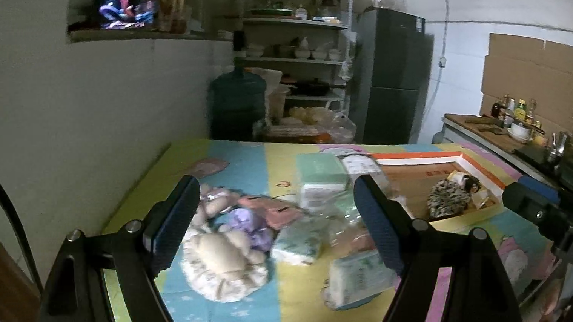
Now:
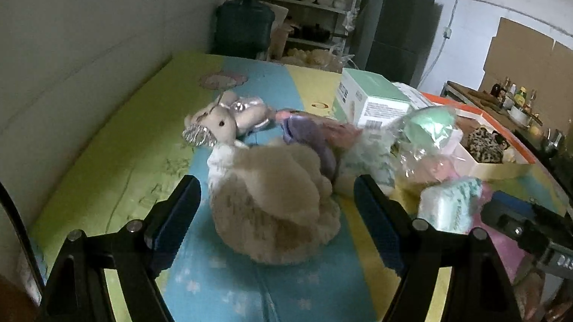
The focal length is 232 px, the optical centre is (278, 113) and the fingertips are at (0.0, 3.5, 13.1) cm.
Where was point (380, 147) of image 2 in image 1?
[315, 223]
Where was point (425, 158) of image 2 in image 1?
[346, 233]
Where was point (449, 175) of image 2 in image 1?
[366, 245]
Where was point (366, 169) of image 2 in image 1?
[293, 244]
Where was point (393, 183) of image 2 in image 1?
[314, 253]
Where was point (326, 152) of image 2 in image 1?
[263, 232]
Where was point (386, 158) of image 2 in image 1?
[315, 233]
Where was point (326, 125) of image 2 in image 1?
[268, 211]
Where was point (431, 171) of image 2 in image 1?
[352, 242]
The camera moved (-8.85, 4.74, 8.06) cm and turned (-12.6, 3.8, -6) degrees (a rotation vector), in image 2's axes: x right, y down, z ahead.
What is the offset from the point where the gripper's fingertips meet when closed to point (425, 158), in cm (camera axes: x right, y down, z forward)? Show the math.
Match in image 1: (346, 233)
Lens distortion: too large to triangulate
Depth ≈ 18.0 cm
Right of the camera ≈ 13.6 cm
Down from the camera ≈ 4.2 cm
Offset = (right, down, depth) − fingertips = (13.6, 4.2, 18.0) − (0.0, 3.5, 13.1) = (13.6, 0.7, 4.9) cm
Would the fingertips close on that exact spot? no
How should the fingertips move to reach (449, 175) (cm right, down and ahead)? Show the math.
Match in image 1: (366, 245)
Lens distortion: too large to triangulate
Depth ≈ 16.3 cm
Right of the camera ≈ 15.6 cm
Down from the camera ≈ 5.6 cm
Offset = (right, down, depth) − fingertips = (15.6, 5.6, 16.3) − (0.0, 3.5, 13.1) = (15.6, 2.1, 3.2) cm
Would the fingertips close on that exact spot? no
